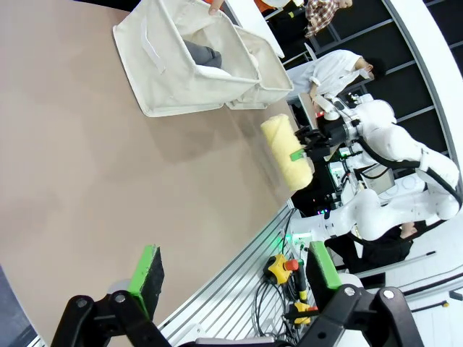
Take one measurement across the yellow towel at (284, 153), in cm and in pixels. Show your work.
Real size ≈ 8.8 cm
Opposite edges: (274, 158), (302, 145)
Size in the image = √((302 - 274)² + (158 - 145)²) = 31 px
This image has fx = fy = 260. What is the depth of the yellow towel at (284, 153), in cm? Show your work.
Distance = focal length × real size / size in the image = 260 × 8.8 / 31 = 73.8 cm
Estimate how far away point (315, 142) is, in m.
0.687
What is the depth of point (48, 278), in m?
0.234
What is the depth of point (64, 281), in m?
0.248
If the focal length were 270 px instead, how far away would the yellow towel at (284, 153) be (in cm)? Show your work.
Distance = focal length × real size / size in the image = 270 × 8.8 / 31 = 76.6 cm
